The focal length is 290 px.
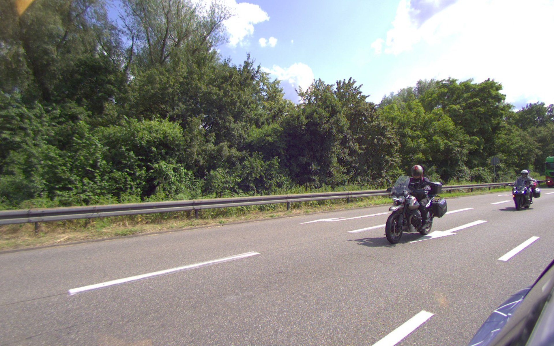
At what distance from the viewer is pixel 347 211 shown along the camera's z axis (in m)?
12.4

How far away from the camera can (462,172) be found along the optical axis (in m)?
31.2

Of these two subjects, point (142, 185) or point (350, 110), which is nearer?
point (142, 185)

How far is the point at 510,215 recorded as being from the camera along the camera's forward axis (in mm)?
10225

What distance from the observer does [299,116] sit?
16.3 metres

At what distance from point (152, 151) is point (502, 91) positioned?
43492 mm

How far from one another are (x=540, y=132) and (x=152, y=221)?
6505cm

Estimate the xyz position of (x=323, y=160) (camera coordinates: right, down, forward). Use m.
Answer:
(3.20, -0.57, 18.07)

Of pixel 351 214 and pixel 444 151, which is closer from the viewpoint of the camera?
pixel 351 214

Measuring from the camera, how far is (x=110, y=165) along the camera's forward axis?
1156 centimetres

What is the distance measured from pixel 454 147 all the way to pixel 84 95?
3473cm

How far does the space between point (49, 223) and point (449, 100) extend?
4115 cm

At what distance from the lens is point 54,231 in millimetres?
7431

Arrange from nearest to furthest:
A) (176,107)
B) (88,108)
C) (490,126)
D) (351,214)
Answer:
(351,214)
(176,107)
(88,108)
(490,126)

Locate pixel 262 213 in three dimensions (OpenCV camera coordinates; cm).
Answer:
(-41, 163, 1098)

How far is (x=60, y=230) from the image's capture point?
7.45 metres

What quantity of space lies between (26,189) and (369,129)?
20265 millimetres

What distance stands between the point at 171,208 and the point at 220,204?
64.7 inches

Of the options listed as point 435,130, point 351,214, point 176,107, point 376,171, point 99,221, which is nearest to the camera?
point 99,221

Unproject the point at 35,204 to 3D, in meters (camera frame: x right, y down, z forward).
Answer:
(-6.79, 0.96, 8.17)

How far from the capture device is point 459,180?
26003mm

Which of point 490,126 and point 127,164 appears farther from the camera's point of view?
point 490,126

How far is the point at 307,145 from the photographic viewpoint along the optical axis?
1742 cm
